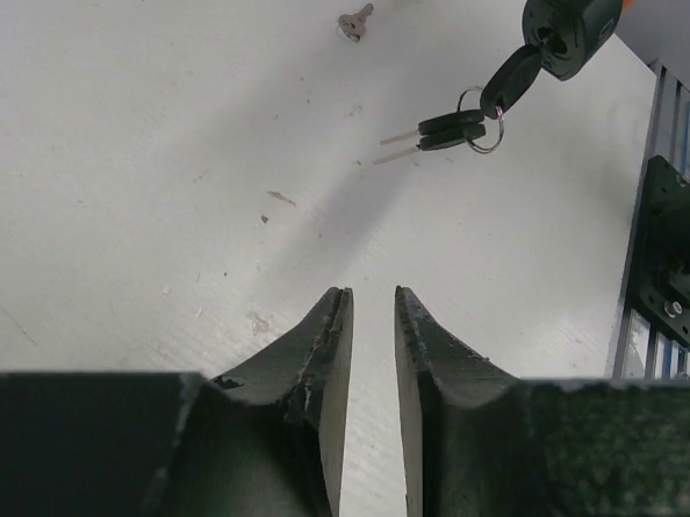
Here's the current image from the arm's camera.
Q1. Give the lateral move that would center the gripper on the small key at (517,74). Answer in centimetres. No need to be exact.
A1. right 4 centimeters

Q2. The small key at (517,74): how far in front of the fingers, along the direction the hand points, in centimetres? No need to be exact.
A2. ~5 centimeters

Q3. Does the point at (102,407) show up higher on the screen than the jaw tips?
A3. no

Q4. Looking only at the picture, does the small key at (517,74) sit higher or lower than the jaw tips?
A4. higher

